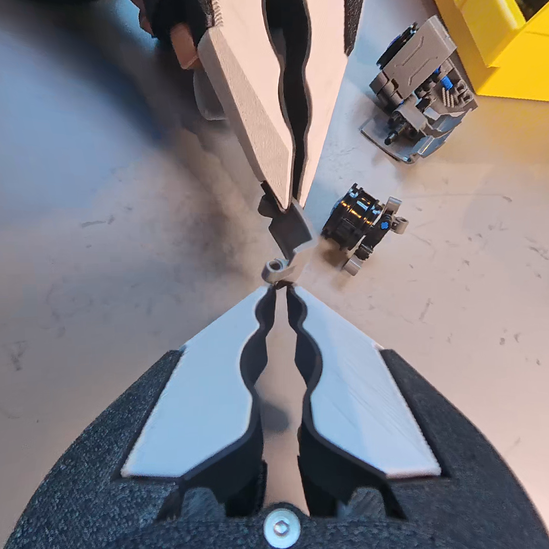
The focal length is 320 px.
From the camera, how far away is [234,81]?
12.6 cm

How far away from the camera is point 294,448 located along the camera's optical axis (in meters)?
0.141

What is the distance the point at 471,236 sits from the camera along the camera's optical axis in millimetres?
223

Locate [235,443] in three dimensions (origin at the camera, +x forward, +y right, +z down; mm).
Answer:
(64, -8, 36)

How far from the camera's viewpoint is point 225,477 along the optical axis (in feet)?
0.209

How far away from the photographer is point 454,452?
0.061 metres

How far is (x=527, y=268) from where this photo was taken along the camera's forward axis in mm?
223

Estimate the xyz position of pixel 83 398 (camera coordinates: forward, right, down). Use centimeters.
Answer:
(13.3, -8.0, 5.4)

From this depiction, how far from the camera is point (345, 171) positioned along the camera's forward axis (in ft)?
0.726

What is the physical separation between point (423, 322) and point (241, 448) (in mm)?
155

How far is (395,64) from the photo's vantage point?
9.01 inches

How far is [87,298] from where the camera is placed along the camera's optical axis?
0.499 feet

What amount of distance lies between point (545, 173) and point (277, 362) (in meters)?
0.275

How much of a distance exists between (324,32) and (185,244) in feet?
0.355

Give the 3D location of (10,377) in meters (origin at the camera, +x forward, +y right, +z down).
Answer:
(0.132, -0.107, 0.043)
